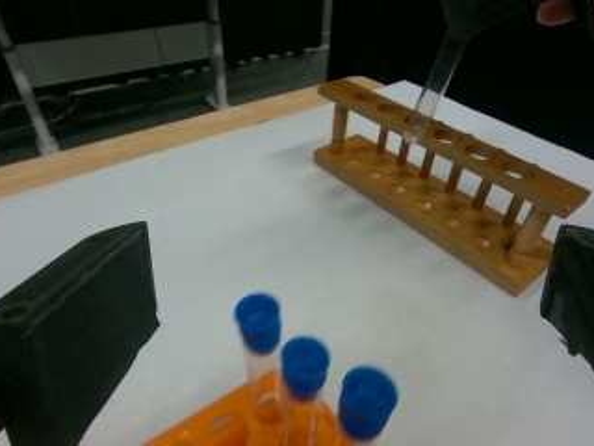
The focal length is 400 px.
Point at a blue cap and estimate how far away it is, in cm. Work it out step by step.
Location: (305, 355)
Opposite edges: (306, 337), (306, 400)
Size in pixels = 400 - 337 = 63 px
Actual size ≈ 2.1 cm
Distance from the camera = focal length * actual size / size in pixels = 400 * 2.1 / 63 = 13.3 cm
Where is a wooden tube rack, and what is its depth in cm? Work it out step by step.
Location: (502, 246)
Opposite edges: (411, 226), (458, 132)
Size in pixels = sqrt((458 - 411)^2 + (226 - 132)^2) = 105 px
Actual size ≈ 8.7 cm
Distance from the camera = focal length * actual size / size in pixels = 400 * 8.7 / 105 = 33.1 cm
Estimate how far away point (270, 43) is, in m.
2.455
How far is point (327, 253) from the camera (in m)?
0.333
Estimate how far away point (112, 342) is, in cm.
7.2
